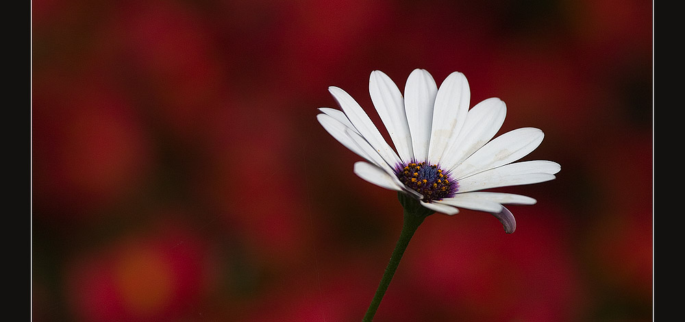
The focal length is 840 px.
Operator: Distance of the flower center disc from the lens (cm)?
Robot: 19.1 centimeters.
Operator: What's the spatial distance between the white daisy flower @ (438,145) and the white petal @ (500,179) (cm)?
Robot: 2.1 centimeters.
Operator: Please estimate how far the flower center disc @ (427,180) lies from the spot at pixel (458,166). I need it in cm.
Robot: 1.3 centimeters.
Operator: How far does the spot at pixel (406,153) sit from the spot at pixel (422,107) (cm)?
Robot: 1.3 centimeters.
